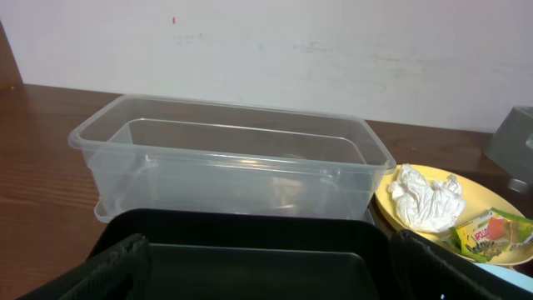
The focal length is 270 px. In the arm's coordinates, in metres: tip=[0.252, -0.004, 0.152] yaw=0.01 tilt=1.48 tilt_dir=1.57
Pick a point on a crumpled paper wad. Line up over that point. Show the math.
Crumpled paper wad: pixel (425, 196)
Spot straight below the gripper: below the image
Offset right in the image ≈ 0.217 m
Offset up in the image ≈ 0.198 m
Image right, in the arm's axes = (cos(yaw), sin(yaw)) = (cos(0.01), sin(0.01)) = (1.000, 0.010)
Image up, in the arm's axes = (-sin(yaw), cos(yaw)) = (-0.010, 1.000)
Move = offset right × image right + offset up × image up = 0.217 × (1.000, 0.010) + 0.198 × (-0.010, 1.000) = (0.215, 0.200) m
New position = tip + move = (0.252, -0.004) + (0.215, 0.200) = (0.467, 0.196) m
Length of the move = √(0.215² + 0.200²) = 0.294 m
Lined up before the move (within 0.02 m)? 0.294 ≥ 0.02, so no
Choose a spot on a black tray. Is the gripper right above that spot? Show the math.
Black tray: pixel (249, 242)
Spot straight below the gripper: below the image
Offset right in the image ≈ 0.001 m
Offset up in the image ≈ 0.132 m
Image right, in the arm's axes = (cos(yaw), sin(yaw)) = (cos(0.01), sin(0.01)) = (1.000, 0.010)
Image up, in the arm's axes = (-sin(yaw), cos(yaw)) = (-0.010, 1.000)
Move = offset right × image right + offset up × image up = 0.001 × (1.000, 0.010) + 0.132 × (-0.010, 1.000) = (0.000, 0.132) m
New position = tip + move = (0.252, -0.004) + (0.000, 0.132) = (0.252, 0.128) m
Length of the move = √(0.000² + 0.132²) = 0.132 m
Lined up (within 0.02 m)? 0.132 ≥ 0.02, so no
